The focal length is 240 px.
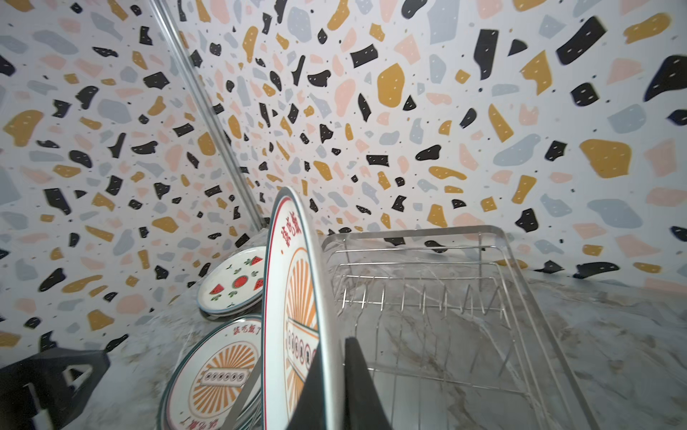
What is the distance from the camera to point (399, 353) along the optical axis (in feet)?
1.209

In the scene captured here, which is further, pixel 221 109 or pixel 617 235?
pixel 221 109

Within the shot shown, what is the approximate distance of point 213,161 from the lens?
77.7 cm

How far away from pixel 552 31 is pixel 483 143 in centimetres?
14.6

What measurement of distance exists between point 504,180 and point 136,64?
88.1 centimetres

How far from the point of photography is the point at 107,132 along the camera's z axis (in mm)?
585

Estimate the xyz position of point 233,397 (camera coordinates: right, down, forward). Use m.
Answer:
(-0.157, 0.259, 0.359)

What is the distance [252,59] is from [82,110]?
403 millimetres

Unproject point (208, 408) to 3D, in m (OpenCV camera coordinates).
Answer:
(-0.194, 0.272, 0.357)

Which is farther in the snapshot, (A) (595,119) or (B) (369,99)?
(B) (369,99)

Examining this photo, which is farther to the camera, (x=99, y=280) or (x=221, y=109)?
(x=221, y=109)

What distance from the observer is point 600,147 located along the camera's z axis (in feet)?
1.065

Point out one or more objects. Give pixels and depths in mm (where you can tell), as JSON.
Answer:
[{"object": "silver wire dish rack", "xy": [446, 298]}, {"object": "watermelon plate", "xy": [235, 285], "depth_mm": 573}]

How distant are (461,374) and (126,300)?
779mm

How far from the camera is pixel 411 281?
480mm

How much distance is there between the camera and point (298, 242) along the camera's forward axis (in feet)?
0.501

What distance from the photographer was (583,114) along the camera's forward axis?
319 millimetres

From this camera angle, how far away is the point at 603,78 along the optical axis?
29.5 centimetres
